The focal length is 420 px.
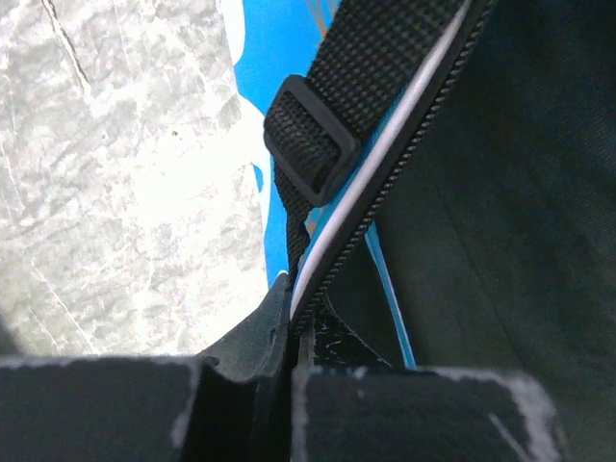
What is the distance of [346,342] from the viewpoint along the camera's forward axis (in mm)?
86

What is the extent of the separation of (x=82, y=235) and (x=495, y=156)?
274 mm

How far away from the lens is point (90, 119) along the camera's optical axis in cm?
26.9

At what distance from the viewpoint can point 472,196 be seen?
251 millimetres

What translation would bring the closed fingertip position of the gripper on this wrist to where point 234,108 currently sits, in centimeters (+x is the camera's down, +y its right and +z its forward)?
(-9.7, -4.6, 12.0)

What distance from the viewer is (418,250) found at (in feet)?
0.88

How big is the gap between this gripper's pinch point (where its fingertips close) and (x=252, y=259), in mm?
154

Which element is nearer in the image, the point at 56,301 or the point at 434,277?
the point at 434,277

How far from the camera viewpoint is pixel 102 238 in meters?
0.29

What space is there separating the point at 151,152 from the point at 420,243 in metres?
0.19

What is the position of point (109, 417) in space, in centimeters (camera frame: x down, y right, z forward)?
(1.4, -1.5, 3.2)

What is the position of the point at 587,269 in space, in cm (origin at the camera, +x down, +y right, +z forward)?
(2.3, 17.2, 24.9)

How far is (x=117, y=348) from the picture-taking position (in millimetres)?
315

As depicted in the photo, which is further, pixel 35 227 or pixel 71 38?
pixel 35 227

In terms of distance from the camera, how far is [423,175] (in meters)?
0.25

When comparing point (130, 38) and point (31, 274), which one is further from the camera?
point (31, 274)

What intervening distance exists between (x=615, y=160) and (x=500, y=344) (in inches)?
5.31

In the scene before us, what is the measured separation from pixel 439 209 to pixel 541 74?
92 mm

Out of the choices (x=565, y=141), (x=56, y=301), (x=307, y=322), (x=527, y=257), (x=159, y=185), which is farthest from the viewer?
(x=56, y=301)

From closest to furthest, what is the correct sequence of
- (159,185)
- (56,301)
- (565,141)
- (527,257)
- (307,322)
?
1. (307,322)
2. (565,141)
3. (527,257)
4. (159,185)
5. (56,301)

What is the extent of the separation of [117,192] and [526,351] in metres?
0.30

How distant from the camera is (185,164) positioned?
10.97 inches

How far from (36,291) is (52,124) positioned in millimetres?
119

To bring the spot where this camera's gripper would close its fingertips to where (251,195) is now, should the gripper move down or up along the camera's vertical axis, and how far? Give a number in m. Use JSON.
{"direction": "up", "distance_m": 0.042}

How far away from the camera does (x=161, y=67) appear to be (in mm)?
262

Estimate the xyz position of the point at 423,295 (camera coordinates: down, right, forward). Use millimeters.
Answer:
(44, 79, 280)

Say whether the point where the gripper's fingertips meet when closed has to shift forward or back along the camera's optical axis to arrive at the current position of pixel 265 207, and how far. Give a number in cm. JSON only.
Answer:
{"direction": "forward", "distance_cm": 13.7}
